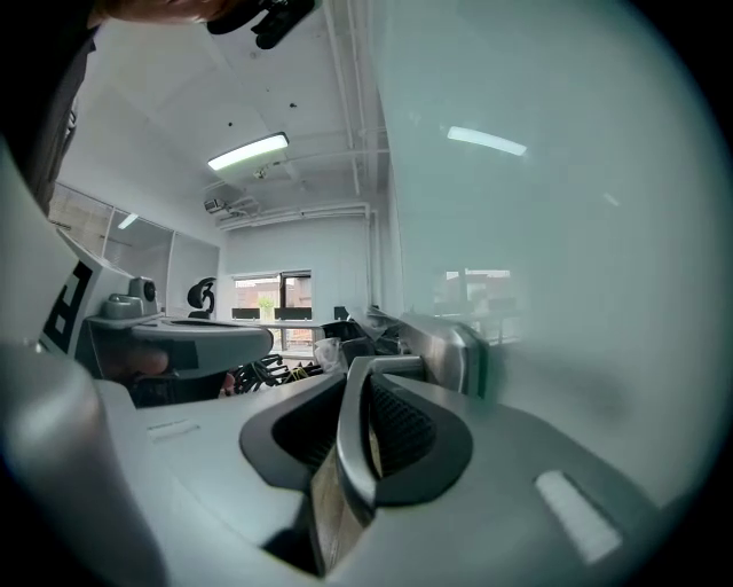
Query: 0.9 m — is the ceiling strip at pixel (246,150) closer than that to the camera?
A: No
B: Yes
Result: A
Query: Seen from the camera, which is farther off, point (277,148) or point (235,175)?
A: point (277,148)
B: point (235,175)
Result: B
Query: Figure out the depth difference between point (274,167) and the closer point (347,322)
A: 1.33 m
B: 0.89 m
Result: A
